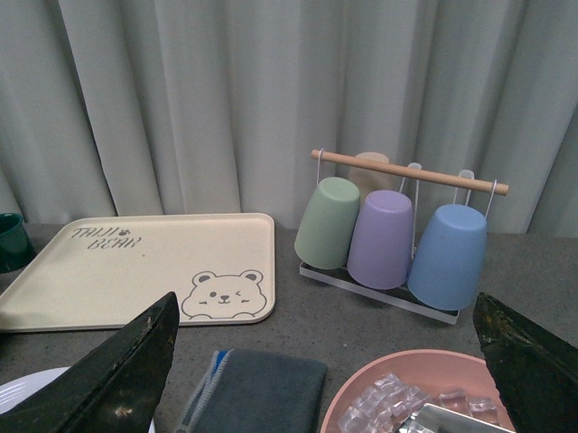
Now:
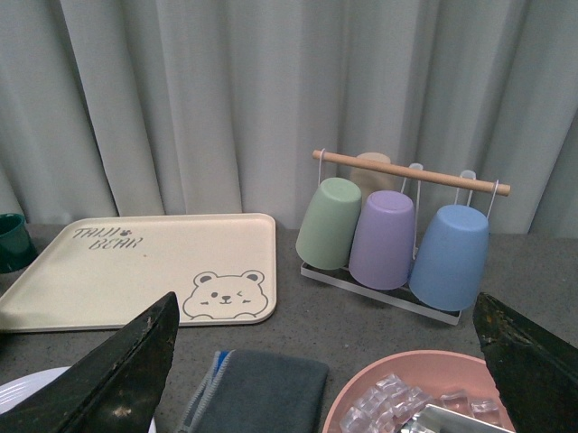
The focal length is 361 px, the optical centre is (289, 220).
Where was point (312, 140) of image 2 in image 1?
[310, 139]
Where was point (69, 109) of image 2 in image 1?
[67, 109]
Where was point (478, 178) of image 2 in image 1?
[476, 177]
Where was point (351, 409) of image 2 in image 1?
[350, 408]
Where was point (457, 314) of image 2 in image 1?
[455, 313]
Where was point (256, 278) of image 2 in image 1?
[254, 277]
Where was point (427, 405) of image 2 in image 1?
[425, 404]
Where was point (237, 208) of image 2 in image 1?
[235, 208]
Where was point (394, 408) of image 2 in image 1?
[392, 407]
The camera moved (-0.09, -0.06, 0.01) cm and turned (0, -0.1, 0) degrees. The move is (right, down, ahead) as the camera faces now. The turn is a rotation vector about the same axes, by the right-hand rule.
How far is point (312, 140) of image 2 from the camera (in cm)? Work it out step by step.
In image 1: (310, 139)
Lens distortion: small
Corrected for the turn = (310, 139) rotated by (0, 0.1, 0) degrees = (311, 139)
Shift in x = 311 − 312 = -1 px, too small to triangulate
Estimated depth ≈ 57.8 cm
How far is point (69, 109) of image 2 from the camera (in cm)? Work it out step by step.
In image 1: (67, 109)
Lens distortion: small
Corrected for the turn = (67, 109) rotated by (0, 0.1, 0) degrees = (68, 109)
Shift in x = 68 − 69 = -1 px, too small to triangulate
Estimated depth ≈ 55.4 cm
